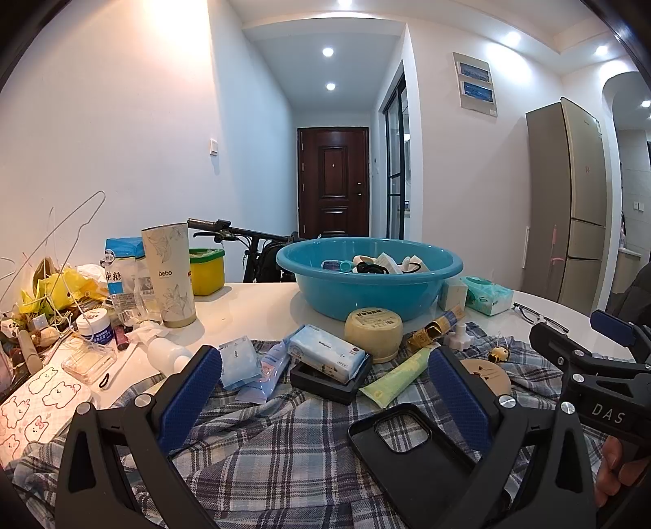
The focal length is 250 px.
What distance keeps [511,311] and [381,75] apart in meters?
2.96

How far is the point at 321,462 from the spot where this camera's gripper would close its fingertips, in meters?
0.12

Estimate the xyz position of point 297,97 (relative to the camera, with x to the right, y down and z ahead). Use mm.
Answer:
(-399, -2548, 2917)

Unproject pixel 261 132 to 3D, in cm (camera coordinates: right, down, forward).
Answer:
(-59.7, -134.4, 203.9)

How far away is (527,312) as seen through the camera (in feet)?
1.26

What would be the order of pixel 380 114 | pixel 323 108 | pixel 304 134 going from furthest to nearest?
pixel 304 134 > pixel 323 108 > pixel 380 114

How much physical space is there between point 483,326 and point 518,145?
5.995 ft

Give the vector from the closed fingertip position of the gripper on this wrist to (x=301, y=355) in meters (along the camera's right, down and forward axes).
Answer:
(-0.025, 0.051, 0.126)

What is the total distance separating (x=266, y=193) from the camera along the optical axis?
2325mm

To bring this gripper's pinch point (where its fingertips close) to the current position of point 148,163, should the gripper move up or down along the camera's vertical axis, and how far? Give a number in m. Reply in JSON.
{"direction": "up", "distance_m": 0.467}

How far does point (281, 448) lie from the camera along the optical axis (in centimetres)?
16.5

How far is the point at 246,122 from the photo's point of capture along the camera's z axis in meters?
1.65

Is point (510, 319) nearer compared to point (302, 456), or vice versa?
point (302, 456)

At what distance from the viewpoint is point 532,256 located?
4.605 feet

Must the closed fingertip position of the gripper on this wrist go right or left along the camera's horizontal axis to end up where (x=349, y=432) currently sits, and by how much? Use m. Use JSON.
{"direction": "right", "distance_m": 0.021}

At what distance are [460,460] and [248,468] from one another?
16.7 cm

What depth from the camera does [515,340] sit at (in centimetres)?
29.1

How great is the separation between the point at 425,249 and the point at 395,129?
253.4 centimetres

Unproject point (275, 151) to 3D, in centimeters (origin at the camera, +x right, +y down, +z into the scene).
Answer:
(-55.8, -139.0, 255.6)

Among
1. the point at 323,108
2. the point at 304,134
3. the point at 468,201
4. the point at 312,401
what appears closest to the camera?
the point at 312,401

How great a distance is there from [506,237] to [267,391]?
6.331 ft

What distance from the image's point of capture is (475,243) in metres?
1.53

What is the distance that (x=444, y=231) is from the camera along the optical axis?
1.53 metres

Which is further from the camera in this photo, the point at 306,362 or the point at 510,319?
the point at 510,319

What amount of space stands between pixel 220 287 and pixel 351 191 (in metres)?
3.85

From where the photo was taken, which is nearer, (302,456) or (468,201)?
(302,456)

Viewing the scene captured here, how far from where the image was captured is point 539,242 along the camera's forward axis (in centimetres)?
130.9
